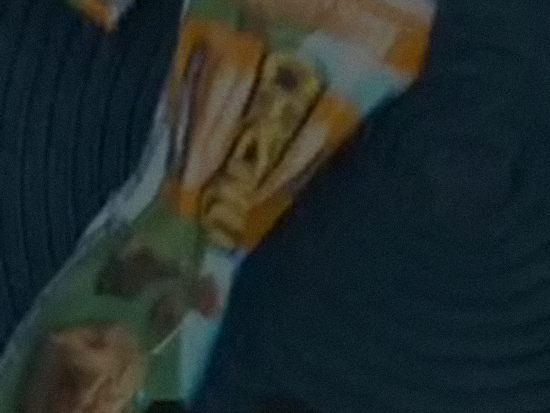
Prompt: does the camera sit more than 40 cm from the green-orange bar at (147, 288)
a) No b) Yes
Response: a

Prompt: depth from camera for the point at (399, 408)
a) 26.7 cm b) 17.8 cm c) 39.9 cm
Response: b

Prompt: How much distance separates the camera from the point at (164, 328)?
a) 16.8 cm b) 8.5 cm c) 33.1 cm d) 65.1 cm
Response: a

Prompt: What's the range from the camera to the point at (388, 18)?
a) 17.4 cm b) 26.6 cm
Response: a

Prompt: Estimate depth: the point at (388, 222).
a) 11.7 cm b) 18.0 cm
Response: b

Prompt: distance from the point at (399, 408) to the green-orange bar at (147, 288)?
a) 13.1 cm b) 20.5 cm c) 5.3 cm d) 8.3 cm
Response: c

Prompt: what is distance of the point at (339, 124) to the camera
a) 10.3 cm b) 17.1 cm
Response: b

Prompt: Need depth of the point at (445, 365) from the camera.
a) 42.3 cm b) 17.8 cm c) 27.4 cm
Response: b

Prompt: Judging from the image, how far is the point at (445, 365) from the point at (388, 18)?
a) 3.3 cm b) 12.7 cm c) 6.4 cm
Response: c

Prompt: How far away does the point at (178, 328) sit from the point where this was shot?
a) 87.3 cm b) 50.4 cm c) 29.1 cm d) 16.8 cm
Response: d

